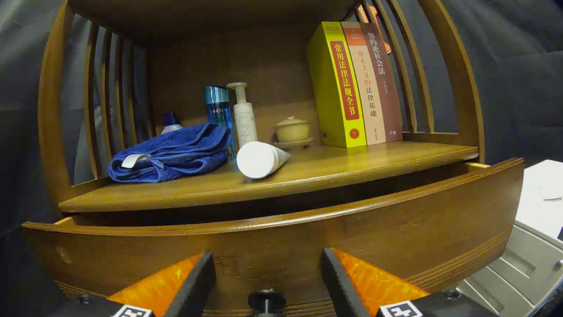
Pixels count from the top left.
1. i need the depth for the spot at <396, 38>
The camera is 34.6 centimetres from the spot at <396, 38>.
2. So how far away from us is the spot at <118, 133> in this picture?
The camera is 37.1 centimetres from the spot at <118, 133>.
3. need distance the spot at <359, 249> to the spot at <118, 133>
About 44.3 centimetres apart.
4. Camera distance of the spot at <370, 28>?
Maybe 37.2 centimetres.
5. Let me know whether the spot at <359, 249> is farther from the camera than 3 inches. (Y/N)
Y
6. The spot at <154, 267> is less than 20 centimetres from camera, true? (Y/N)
Y
